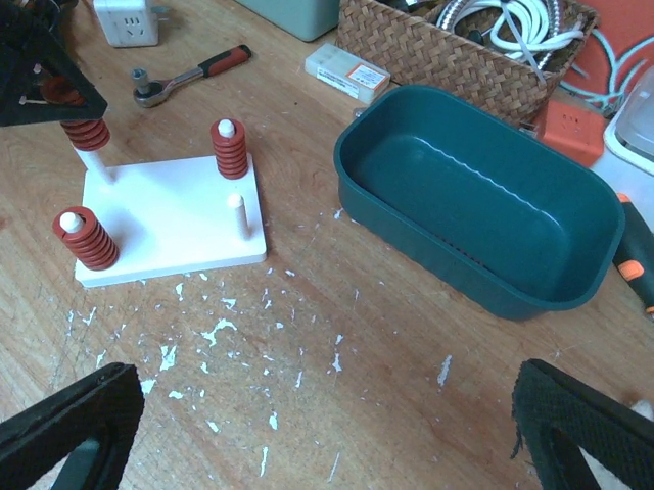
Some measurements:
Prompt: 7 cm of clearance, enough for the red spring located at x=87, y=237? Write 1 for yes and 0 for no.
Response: 1

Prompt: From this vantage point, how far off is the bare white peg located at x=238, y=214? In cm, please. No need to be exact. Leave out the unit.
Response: 32

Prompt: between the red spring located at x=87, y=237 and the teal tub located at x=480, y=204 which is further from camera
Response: teal tub

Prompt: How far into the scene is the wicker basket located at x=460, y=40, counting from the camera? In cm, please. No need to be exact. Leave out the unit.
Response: 41

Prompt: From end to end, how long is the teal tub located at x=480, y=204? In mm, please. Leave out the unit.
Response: 244

